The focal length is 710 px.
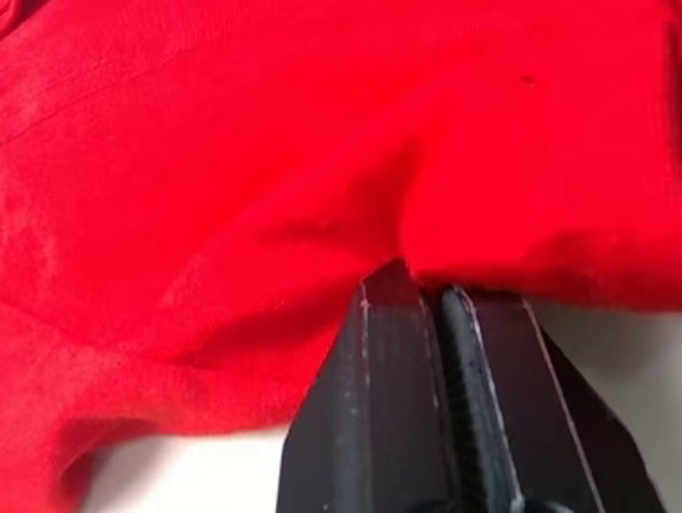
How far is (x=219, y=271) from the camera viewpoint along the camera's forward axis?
4.35 inches

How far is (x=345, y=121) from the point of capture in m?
0.109

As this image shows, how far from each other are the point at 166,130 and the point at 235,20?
2.4 centimetres

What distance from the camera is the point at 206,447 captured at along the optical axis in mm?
141

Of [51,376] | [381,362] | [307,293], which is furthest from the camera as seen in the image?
[51,376]

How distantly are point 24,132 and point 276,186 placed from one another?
6.4cm

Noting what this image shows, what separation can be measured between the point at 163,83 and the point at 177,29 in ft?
0.040

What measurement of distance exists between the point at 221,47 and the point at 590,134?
78 mm

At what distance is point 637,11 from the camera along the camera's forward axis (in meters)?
0.086

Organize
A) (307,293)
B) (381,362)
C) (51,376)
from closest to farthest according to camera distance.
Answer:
(381,362), (307,293), (51,376)

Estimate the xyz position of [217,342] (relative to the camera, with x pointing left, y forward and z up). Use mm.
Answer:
(19, 109, -13)

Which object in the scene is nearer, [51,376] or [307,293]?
[307,293]

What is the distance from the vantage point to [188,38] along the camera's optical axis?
0.439 ft

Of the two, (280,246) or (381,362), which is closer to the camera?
(381,362)

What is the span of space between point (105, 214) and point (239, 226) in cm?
3.4

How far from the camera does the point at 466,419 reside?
0.224 ft

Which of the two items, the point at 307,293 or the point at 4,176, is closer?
the point at 307,293

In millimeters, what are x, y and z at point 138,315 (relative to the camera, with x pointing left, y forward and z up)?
(36, 126, -10)

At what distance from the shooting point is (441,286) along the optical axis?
0.078 m

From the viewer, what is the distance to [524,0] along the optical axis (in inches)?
3.84

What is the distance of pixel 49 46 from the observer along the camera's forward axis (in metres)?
0.152

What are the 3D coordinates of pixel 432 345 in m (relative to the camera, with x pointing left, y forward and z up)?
(-0.009, 0.070, -0.009)
